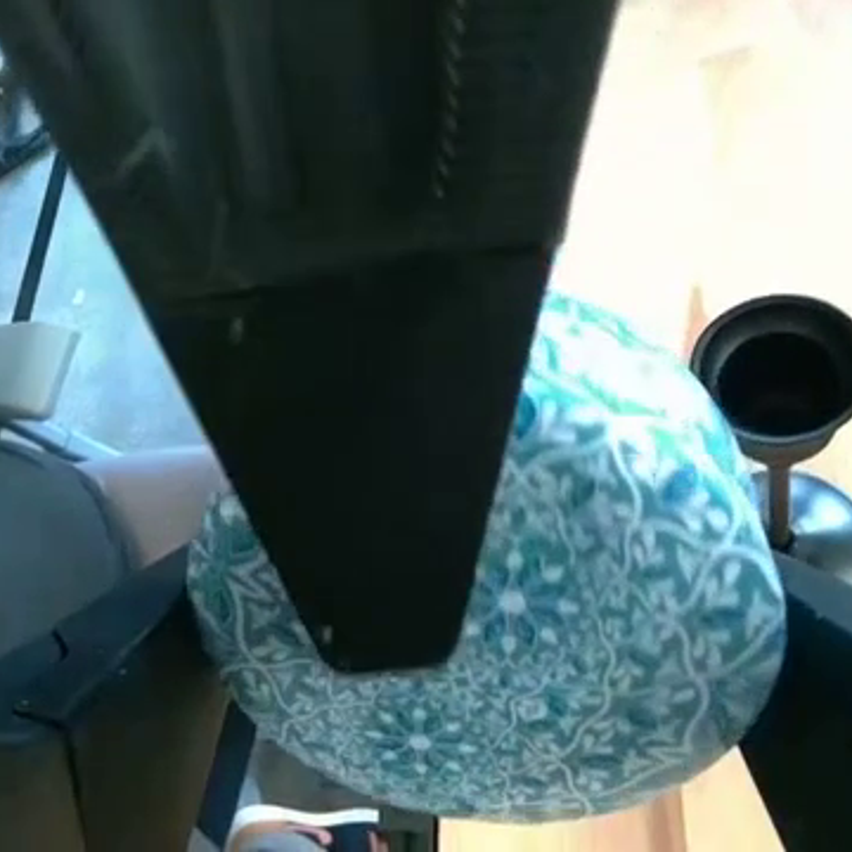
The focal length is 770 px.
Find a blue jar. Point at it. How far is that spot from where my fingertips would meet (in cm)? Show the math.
Where the fingertips would meet: pixel (479, 554), depth: about 10.9 cm
Blue jar: pixel (640, 512), depth: about 7.2 cm
Ahead = object depth - fingertip depth = 7.2 - 10.9 = -3.7 cm
Right of the fingertips: about 1.1 cm
Down from the fingertips: about -1.0 cm
Distance = sqrt(ahead^2 + right^2 + down^2) = sqrt((-3.7)^2 + 1.1^2 + (-1.0)^2) = 4.0 cm
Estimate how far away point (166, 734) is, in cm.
7.6
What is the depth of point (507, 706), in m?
0.082
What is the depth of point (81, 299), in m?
1.930
